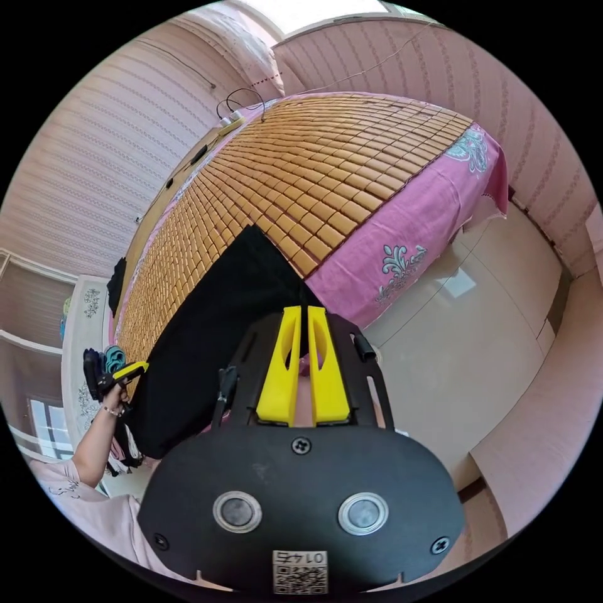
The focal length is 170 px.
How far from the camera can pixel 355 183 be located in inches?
9.19

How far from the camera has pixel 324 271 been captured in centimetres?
23.8

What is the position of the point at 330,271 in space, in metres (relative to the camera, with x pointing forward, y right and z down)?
(0.237, 0.038, -0.050)

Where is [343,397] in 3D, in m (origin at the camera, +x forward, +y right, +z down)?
(0.064, 0.017, 0.036)

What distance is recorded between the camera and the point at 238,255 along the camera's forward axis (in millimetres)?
300

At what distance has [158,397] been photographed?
34.8 cm

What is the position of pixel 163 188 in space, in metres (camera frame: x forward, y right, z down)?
(0.959, -1.140, -0.976)

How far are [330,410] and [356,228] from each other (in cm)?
23.1

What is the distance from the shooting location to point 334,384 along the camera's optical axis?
0.069 m

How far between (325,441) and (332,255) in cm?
22.4

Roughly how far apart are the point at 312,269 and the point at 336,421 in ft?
0.683

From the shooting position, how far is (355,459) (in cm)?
3.9

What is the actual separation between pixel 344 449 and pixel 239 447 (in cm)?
3.3

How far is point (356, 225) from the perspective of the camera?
0.224 m

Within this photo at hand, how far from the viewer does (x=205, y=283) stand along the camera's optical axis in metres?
0.328

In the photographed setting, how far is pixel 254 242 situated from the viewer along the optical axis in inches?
11.37

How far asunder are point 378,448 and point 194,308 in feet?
1.299
